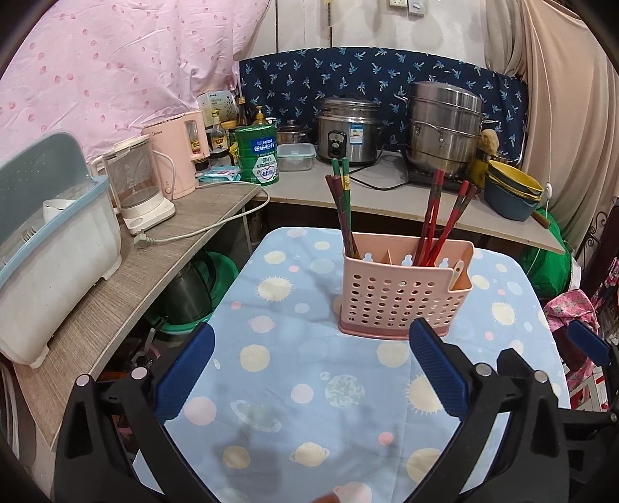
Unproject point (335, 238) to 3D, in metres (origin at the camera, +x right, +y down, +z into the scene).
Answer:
(0.060, -0.031, 0.561)

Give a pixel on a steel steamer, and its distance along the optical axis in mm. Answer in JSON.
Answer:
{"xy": [445, 124], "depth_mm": 582}

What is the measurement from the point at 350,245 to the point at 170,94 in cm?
85.4

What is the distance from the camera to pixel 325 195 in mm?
661

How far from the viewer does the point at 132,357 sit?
19.00 inches

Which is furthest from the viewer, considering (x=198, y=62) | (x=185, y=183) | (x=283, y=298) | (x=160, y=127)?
(x=198, y=62)

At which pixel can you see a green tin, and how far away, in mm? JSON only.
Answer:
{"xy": [259, 155], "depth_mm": 653}

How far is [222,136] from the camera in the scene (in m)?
0.847

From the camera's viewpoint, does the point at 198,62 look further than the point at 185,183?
Yes

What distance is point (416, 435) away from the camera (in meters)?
0.210

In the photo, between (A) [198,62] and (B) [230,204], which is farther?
(A) [198,62]

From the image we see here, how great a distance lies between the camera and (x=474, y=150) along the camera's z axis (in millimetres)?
635

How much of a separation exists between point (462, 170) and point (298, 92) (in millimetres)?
826

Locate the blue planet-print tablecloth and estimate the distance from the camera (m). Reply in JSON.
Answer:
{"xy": [271, 348], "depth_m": 0.334}

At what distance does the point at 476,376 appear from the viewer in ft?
0.190

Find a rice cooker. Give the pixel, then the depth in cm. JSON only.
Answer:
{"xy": [348, 130], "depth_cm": 76.4}

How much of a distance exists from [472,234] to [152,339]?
3.008 feet

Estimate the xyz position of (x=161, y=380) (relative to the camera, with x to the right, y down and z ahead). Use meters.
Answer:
(-0.051, 0.044, 0.061)

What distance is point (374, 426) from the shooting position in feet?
0.757

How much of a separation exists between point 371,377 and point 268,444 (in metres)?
0.166

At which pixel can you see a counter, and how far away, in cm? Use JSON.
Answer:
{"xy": [387, 197], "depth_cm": 65.4}

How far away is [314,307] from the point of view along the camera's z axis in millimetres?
398

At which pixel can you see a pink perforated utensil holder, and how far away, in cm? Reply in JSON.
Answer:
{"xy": [402, 294], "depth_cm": 28.1}
